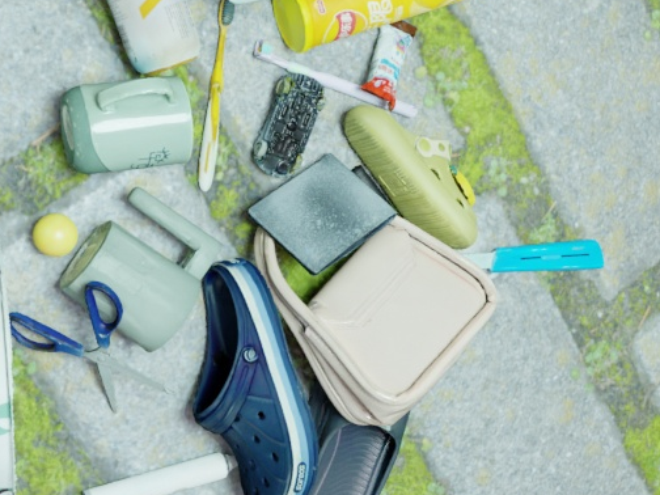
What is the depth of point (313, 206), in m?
1.162
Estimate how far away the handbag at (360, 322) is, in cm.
117.9
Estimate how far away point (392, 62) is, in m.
1.207
